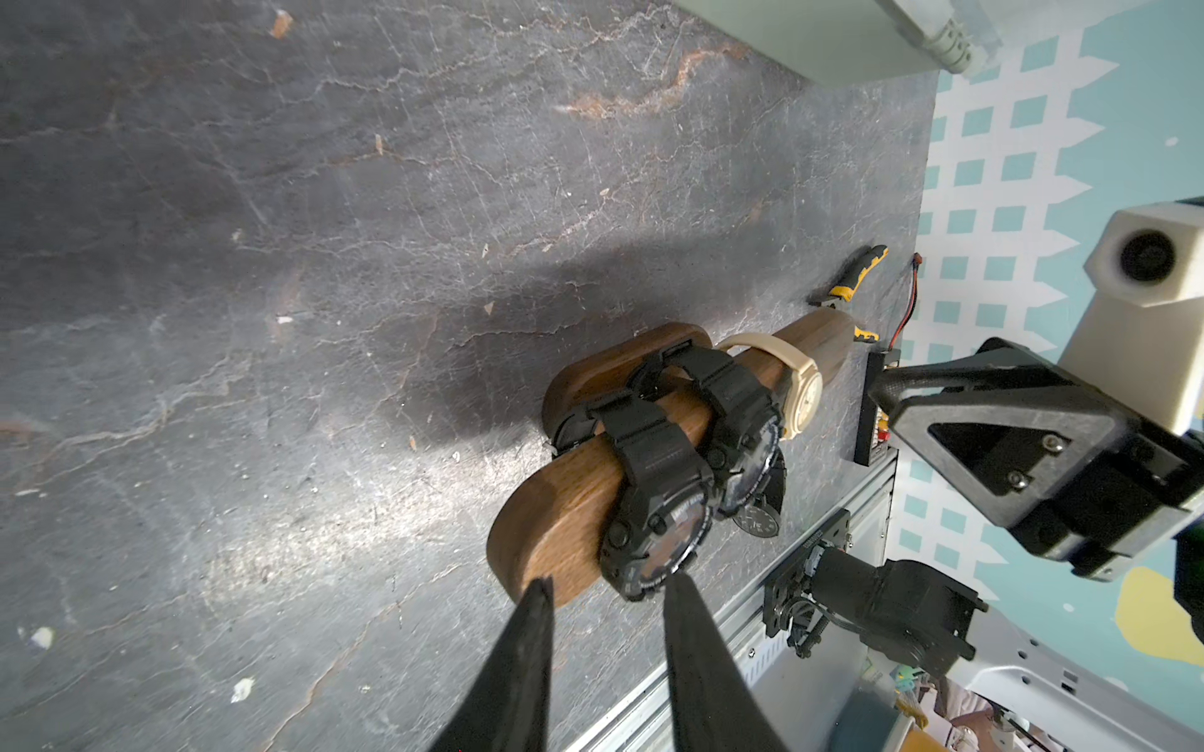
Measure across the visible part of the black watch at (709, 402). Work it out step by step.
Real size ≈ 7.1 cm
Edges: (671, 347), (765, 482)
Size in the image = sqrt((765 - 671)^2 + (482 - 347)^2) = 165 px
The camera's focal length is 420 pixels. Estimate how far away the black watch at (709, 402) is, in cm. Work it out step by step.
Depth = focal length * real size / size in the image = 420 * 7.1 / 165 = 18.1 cm
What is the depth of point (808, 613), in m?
0.502
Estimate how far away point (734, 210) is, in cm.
30.8
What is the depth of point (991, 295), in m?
0.581
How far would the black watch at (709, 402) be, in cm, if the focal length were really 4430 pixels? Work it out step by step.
Depth = focal length * real size / size in the image = 4430 * 7.1 / 165 = 190.6 cm
